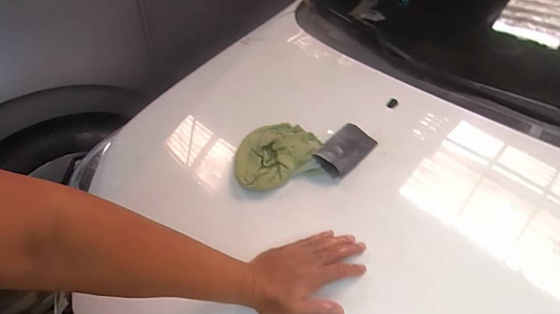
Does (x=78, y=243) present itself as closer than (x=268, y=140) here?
Yes

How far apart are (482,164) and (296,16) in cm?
166.5

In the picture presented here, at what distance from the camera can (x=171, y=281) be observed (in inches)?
14.31

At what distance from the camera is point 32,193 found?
27.5 cm

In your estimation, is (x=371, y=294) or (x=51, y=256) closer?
(x=51, y=256)

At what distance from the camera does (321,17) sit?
1066 mm

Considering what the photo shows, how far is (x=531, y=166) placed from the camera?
76.94 inches

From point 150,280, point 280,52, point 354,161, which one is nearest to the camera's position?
point 150,280

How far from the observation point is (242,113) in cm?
96.3

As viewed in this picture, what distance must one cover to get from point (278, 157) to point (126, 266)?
0.334m

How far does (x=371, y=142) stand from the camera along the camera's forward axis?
647 millimetres

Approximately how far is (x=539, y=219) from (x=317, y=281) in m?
2.042

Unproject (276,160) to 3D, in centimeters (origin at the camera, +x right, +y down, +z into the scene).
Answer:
(-0.6, 0.7, 60.9)

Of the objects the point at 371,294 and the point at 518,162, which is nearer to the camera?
the point at 371,294

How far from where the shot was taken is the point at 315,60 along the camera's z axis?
83.5cm

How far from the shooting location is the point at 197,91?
96.3 cm

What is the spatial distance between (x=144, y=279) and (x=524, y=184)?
2324 mm

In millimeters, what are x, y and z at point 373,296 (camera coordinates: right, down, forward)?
(129, 194, 469)

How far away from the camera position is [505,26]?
2060mm

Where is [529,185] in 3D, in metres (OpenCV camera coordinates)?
(1.513, 0.173, 2.051)

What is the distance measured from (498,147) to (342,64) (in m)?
1.664

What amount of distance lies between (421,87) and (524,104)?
0.680 feet

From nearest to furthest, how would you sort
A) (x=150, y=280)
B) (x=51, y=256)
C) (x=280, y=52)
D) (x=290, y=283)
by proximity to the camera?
(x=51, y=256), (x=150, y=280), (x=290, y=283), (x=280, y=52)
